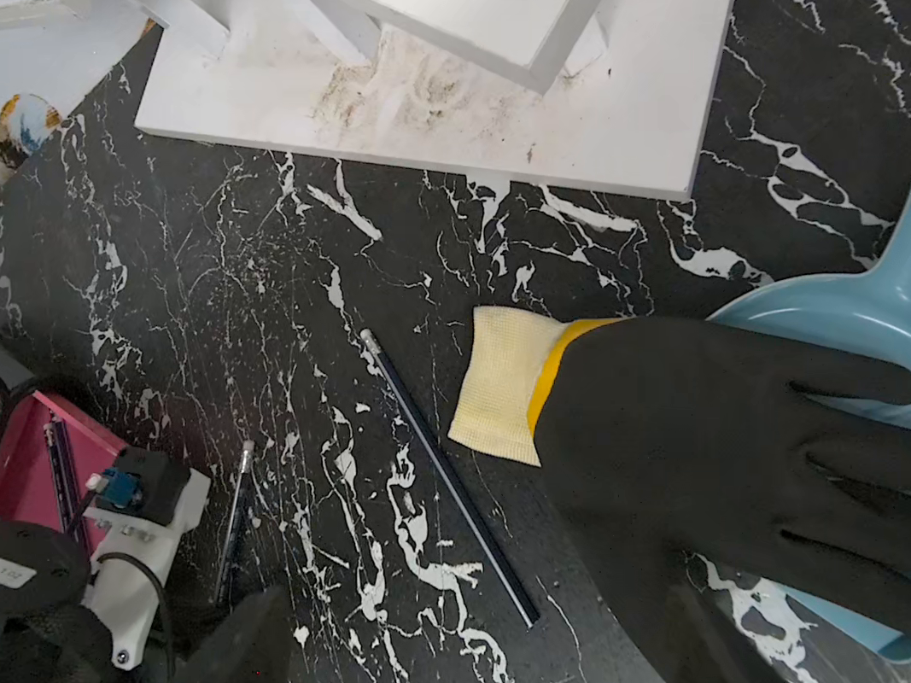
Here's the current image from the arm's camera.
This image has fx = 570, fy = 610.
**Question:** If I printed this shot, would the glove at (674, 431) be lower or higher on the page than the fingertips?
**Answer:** higher

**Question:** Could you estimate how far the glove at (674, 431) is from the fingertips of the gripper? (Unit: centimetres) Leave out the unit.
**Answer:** 19.2

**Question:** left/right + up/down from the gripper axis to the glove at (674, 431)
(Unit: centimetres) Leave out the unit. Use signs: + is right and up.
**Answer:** 8.9, -8.3

